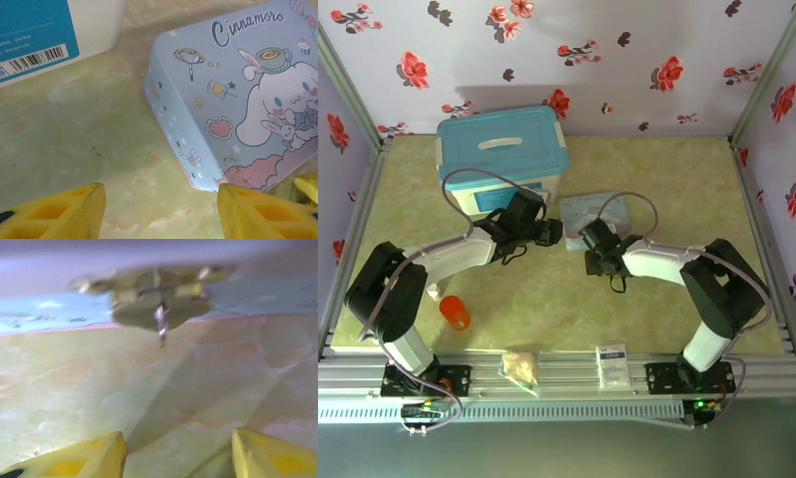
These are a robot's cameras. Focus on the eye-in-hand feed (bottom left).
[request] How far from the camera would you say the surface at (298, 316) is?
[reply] 9.2 cm.
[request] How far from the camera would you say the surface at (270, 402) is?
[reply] 9.4 cm.
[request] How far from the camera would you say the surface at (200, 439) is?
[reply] 9.6 cm.
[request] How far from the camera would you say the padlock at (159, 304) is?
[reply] 5.6 cm.
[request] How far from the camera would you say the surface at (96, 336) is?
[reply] 9.8 cm.
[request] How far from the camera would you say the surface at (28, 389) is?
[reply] 10.0 cm.
